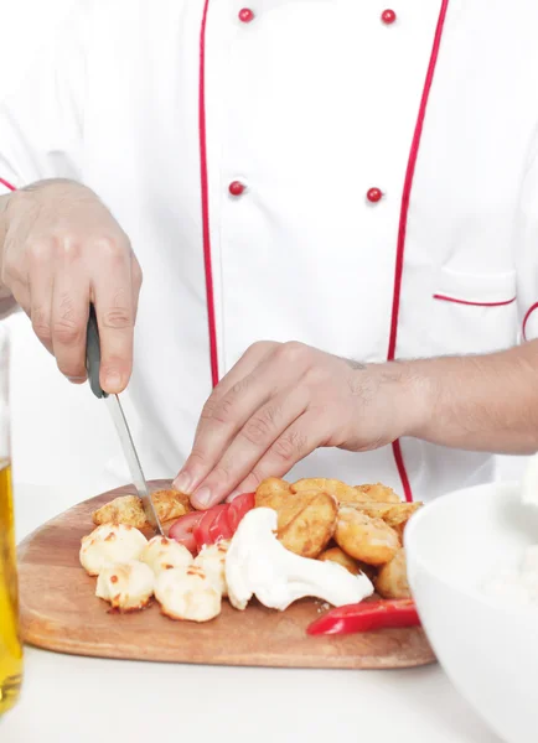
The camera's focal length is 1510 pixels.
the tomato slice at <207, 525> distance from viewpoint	1131 mm
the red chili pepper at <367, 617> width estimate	18 mm
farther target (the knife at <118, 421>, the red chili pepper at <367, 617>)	the knife
